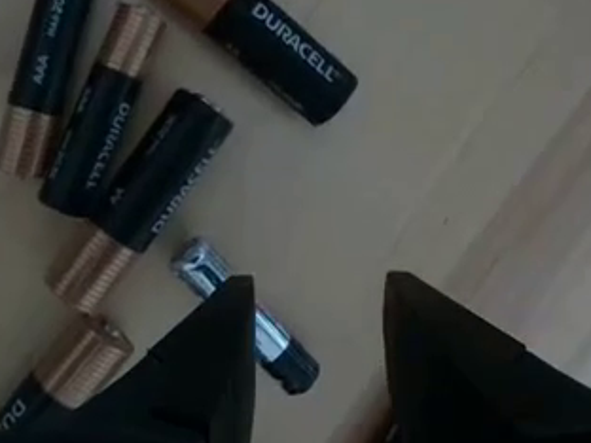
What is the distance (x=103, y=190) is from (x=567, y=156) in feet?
0.384

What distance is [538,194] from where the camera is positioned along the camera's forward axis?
0.536 feet

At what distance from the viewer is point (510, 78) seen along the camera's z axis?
154 millimetres

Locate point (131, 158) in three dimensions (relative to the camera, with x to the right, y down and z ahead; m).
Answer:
(-0.033, -0.013, 0.120)

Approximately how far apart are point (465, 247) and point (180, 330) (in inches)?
3.80

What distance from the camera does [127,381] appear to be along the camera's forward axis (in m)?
0.067

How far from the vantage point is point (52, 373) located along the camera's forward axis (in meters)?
0.121

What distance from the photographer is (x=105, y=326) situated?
0.420 ft

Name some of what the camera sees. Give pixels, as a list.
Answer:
- small silvery battery (260, 330)

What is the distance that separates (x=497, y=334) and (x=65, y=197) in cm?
8.1

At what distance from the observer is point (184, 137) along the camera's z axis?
119 millimetres

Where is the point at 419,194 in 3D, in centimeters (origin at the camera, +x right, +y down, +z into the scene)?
(3.0, -0.7, 15.2)

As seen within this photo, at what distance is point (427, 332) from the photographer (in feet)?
0.268

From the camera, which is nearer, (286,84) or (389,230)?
(286,84)

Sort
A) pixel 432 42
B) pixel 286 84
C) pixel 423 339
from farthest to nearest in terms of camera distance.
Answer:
pixel 432 42 → pixel 286 84 → pixel 423 339

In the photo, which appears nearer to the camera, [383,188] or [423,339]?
[423,339]

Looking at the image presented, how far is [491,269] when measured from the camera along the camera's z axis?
16.3cm

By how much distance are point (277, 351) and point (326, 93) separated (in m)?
0.058
